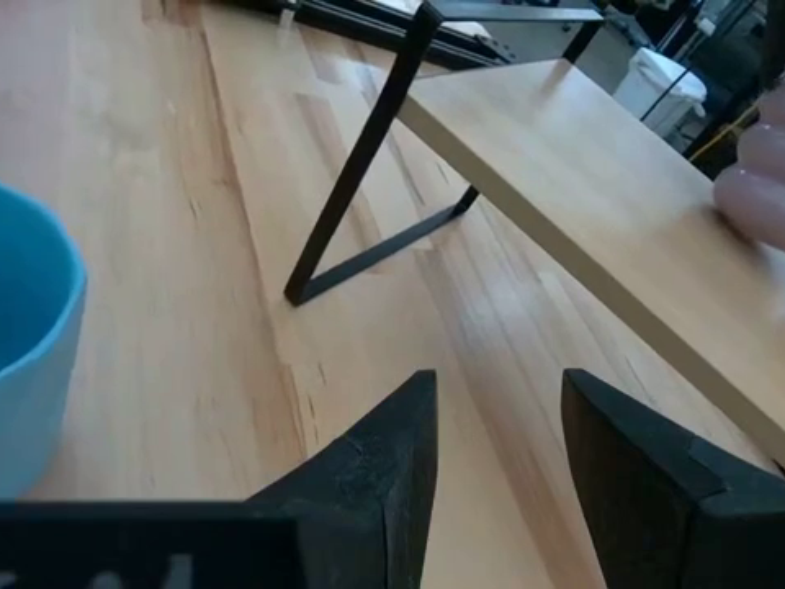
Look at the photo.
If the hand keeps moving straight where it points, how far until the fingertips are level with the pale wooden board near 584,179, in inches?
6.3 in
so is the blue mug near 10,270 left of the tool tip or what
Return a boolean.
True
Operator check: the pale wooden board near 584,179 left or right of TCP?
Right
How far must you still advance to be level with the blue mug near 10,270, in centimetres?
7.3 cm
